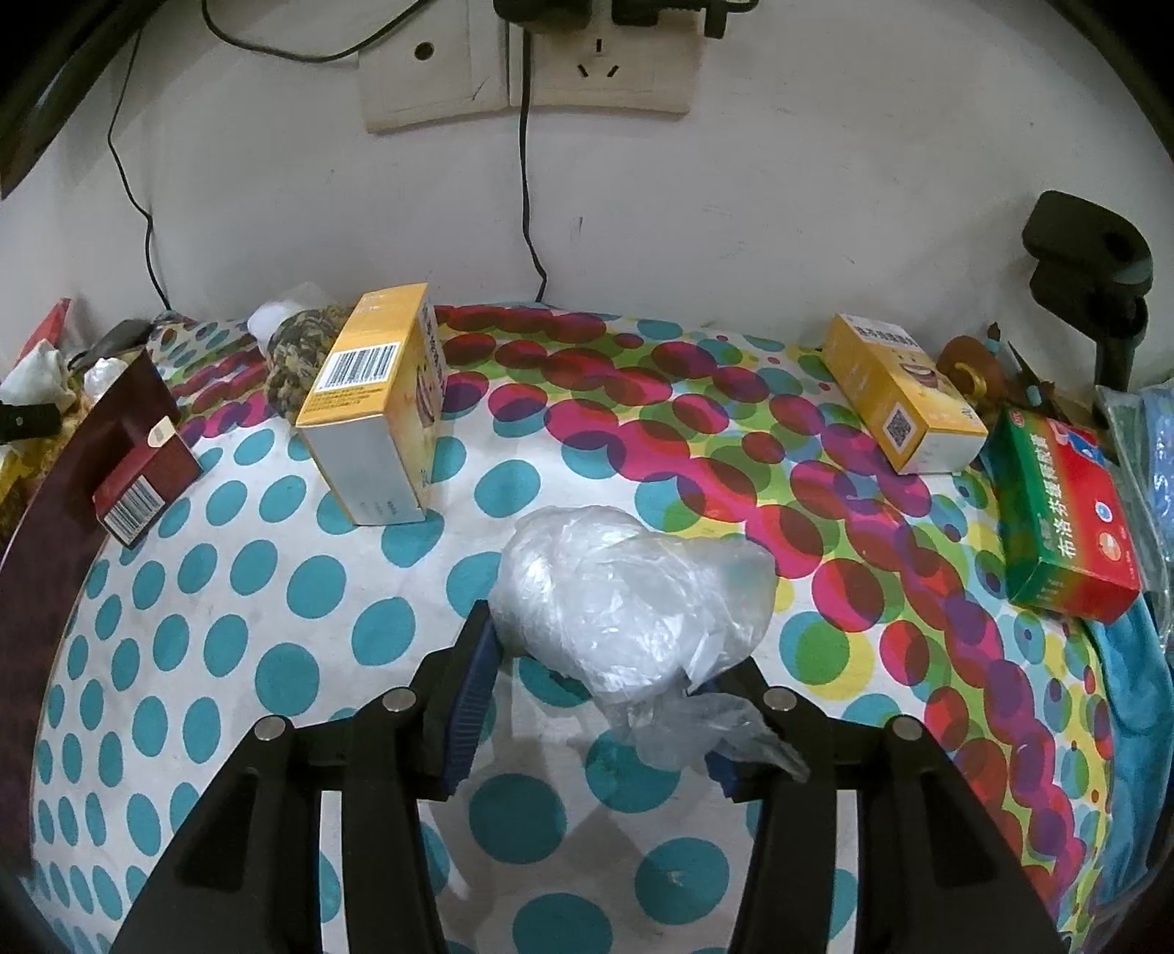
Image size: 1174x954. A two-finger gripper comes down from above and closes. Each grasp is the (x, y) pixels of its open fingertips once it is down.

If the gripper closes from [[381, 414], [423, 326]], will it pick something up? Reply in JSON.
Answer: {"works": false, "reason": "finger_hits_object"}

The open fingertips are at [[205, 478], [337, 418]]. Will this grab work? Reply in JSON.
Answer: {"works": false, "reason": "finger_hits_object"}

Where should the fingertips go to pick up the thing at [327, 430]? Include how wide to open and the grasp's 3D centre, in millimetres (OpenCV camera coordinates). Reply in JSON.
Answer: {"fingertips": [[293, 457], [488, 382]], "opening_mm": 81, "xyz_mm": [-73, -29, 154]}

